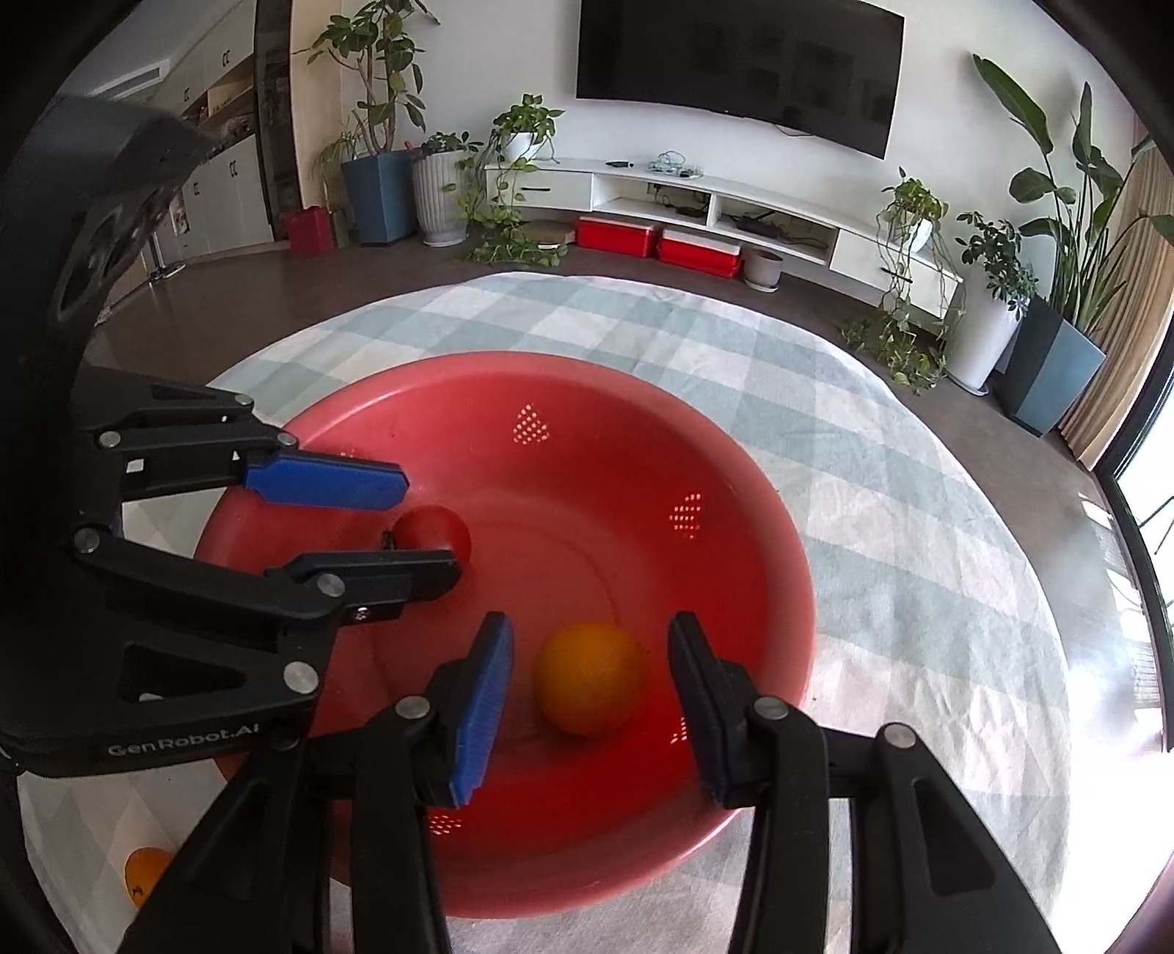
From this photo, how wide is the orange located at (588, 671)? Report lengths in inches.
1.4 in
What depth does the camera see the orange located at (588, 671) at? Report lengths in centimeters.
12.5 cm
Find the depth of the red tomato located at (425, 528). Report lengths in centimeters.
15.9 cm
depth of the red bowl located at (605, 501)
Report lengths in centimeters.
19.2 cm
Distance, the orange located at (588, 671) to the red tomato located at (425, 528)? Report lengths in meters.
0.080 m
